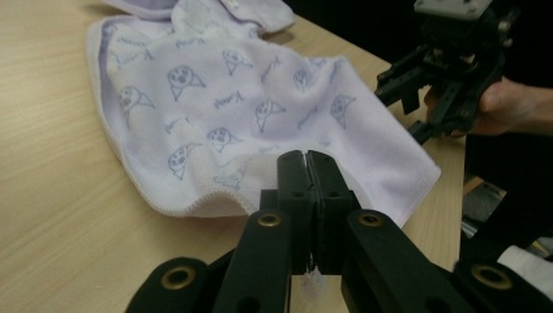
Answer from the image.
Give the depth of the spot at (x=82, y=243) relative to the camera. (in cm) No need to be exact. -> About 15 centimetres
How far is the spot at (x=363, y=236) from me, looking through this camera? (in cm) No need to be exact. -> About 6 centimetres
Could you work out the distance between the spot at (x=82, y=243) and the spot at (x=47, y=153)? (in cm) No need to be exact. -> About 7 centimetres
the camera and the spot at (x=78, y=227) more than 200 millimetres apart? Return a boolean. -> False
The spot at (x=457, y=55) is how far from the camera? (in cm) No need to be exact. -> About 24 centimetres
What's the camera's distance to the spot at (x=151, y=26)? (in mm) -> About 319 millimetres
